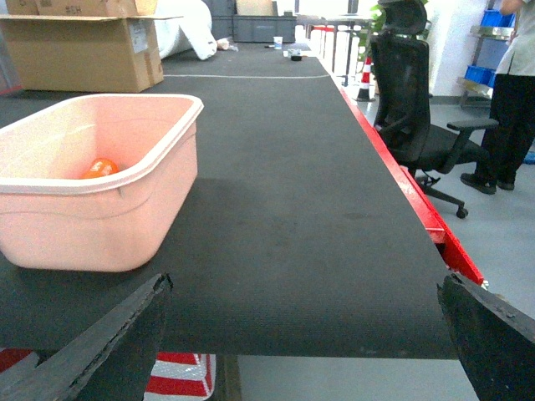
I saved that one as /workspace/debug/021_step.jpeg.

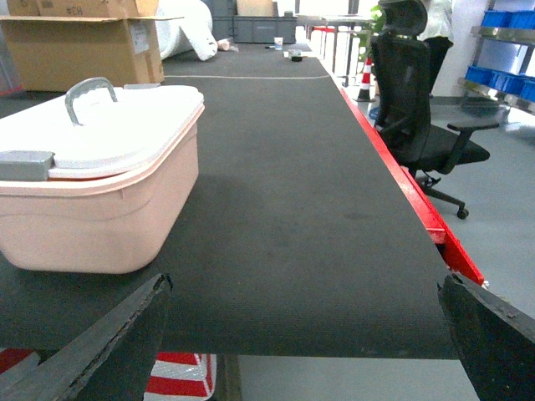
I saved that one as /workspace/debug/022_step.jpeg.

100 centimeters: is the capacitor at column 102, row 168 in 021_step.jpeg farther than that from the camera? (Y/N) N
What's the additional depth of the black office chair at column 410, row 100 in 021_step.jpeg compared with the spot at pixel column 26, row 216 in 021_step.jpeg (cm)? 127.7 centimeters
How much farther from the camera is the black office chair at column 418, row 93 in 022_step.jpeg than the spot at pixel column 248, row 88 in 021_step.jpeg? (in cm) 22.2 centimeters
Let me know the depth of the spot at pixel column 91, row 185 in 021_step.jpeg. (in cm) 30.6 centimeters
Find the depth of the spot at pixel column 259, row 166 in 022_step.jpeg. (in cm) 70.3 centimeters
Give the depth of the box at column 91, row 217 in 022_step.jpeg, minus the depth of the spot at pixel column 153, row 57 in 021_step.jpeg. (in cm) -99.2 centimeters
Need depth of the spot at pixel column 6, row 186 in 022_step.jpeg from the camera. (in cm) 31.4 centimeters
